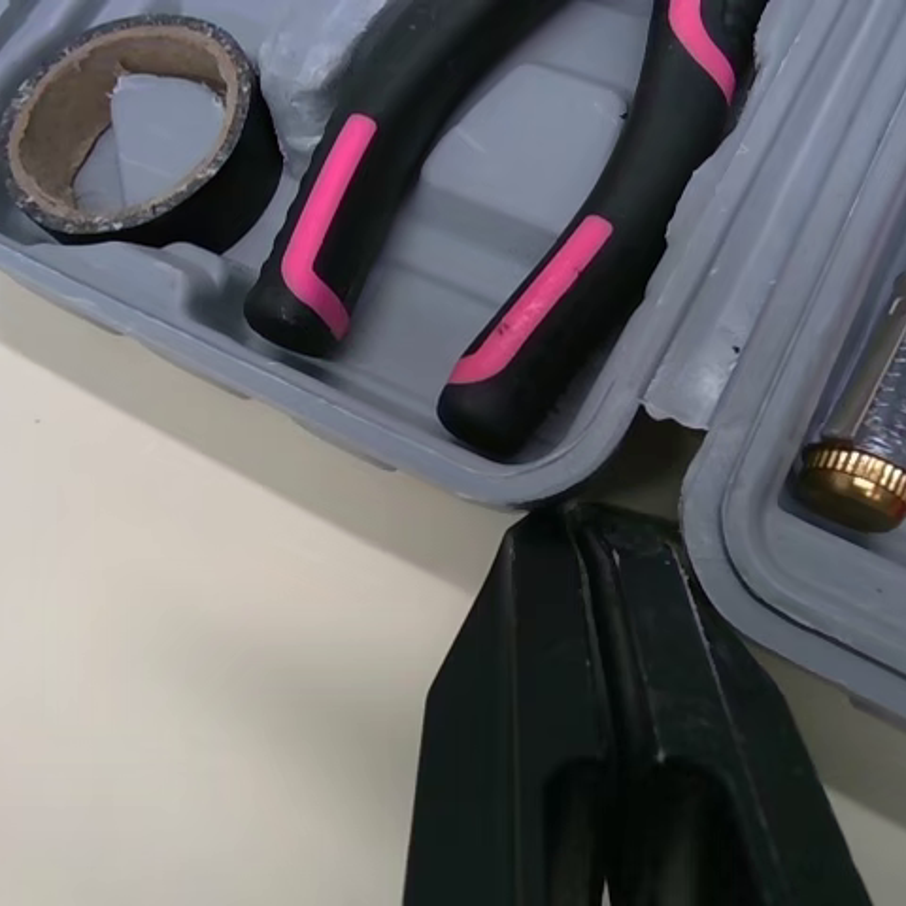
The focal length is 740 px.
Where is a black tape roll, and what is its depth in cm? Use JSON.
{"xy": [59, 114], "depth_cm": 11.7}
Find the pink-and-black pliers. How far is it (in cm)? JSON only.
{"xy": [427, 48], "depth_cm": 10.6}
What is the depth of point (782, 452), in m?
0.076
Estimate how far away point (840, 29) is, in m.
0.091
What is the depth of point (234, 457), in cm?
11.0
